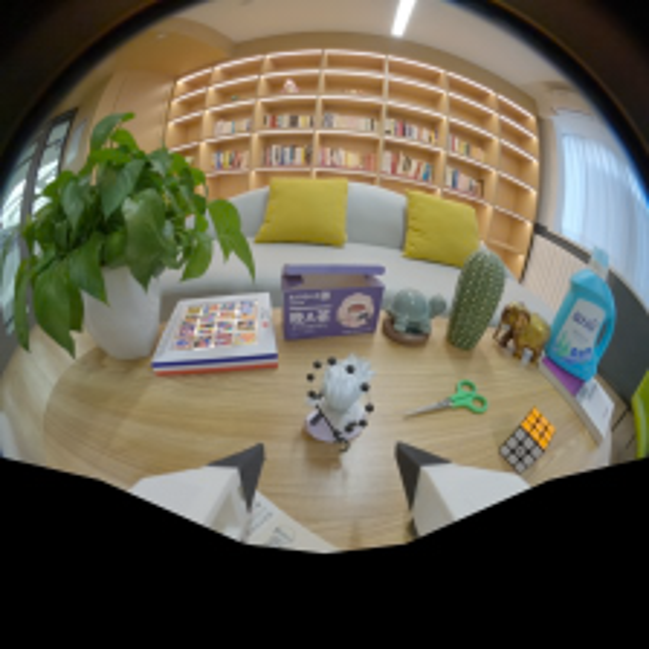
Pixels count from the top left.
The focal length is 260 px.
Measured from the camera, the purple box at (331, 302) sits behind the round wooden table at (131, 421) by 151mm.
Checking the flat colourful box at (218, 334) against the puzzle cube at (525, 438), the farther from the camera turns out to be the flat colourful box.
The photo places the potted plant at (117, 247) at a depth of 197mm.
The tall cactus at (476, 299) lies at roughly 355mm from the camera.
